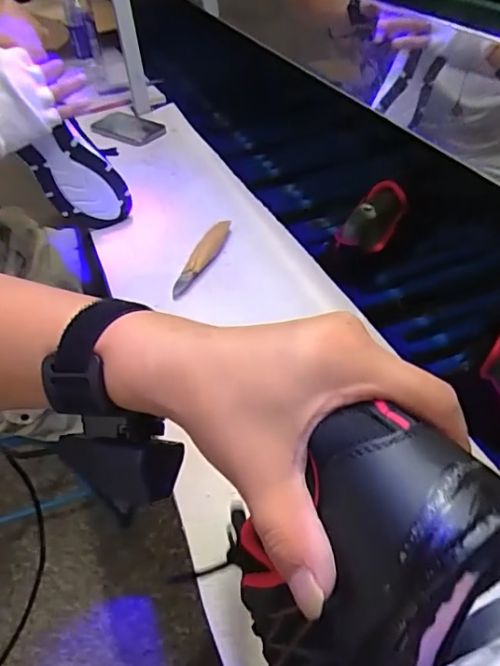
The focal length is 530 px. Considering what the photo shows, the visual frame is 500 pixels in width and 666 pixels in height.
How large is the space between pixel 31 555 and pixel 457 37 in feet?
4.417

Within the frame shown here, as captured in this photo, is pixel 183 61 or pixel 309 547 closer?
pixel 309 547

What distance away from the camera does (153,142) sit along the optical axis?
1.022m

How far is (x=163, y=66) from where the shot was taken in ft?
4.910

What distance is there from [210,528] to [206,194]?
0.573 m

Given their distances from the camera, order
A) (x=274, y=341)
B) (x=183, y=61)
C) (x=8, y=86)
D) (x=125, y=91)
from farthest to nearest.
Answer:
1. (x=183, y=61)
2. (x=125, y=91)
3. (x=8, y=86)
4. (x=274, y=341)

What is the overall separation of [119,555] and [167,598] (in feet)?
0.568

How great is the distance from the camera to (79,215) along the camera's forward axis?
30.78 inches

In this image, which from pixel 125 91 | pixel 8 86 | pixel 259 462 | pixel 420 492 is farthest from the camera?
pixel 125 91

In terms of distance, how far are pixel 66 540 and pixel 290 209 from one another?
3.110ft

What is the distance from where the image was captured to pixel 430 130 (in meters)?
0.952

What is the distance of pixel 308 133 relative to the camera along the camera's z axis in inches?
46.40

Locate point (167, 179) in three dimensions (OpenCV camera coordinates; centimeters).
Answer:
(-14.2, -26.3, 91.1)

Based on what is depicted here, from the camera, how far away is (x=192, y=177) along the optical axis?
0.916 metres

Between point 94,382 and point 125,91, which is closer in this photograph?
point 94,382

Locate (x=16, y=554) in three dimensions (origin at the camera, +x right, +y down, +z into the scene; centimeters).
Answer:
(-56.6, 53.7, 125.6)

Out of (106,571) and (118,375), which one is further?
(106,571)

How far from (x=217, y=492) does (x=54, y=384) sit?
247 mm

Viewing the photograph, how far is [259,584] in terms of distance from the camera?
247mm

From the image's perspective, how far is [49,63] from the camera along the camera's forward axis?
2.040 feet

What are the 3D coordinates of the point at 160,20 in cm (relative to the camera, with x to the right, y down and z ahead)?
(-21.5, -74.8, 128.0)

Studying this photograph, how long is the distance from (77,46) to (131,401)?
4.013 feet

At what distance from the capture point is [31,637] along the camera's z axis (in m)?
1.122
